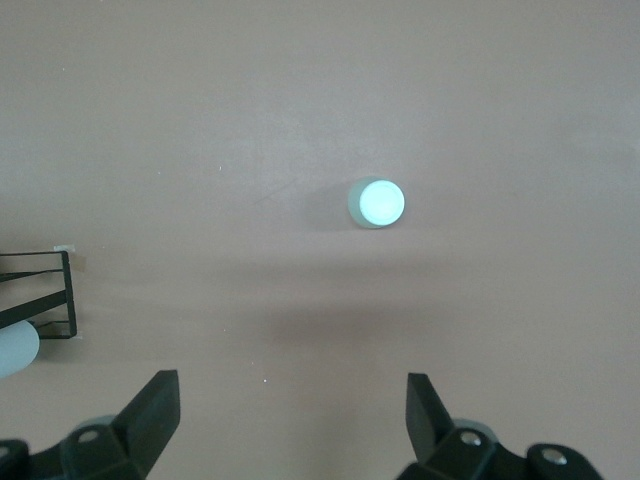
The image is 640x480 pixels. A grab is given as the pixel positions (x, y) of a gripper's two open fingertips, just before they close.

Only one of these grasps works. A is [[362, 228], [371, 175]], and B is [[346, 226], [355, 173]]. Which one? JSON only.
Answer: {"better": "A", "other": "slips"}

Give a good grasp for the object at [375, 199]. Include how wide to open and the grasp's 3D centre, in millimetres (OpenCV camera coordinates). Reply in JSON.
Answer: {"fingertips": [[372, 231], [379, 174]], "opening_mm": 76, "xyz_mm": [70, -51, 515]}

